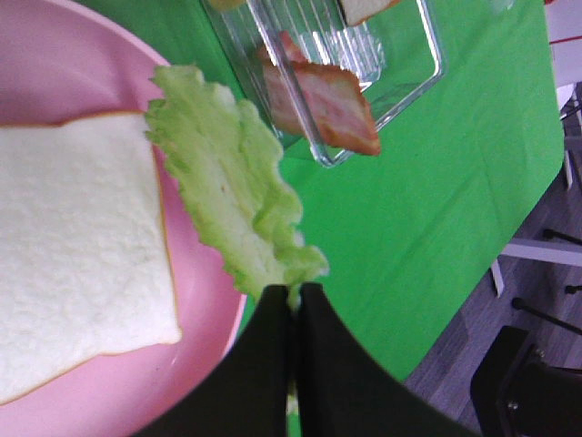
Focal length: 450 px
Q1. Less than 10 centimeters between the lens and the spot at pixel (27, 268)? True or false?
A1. False.

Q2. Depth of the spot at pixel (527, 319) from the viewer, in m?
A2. 2.133

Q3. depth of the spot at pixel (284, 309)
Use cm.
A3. 10.1

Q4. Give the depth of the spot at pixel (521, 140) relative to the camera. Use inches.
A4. 19.7

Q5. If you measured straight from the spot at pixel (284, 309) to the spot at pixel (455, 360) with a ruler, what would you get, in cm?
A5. 185.8

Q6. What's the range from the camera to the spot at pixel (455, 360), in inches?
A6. 68.5

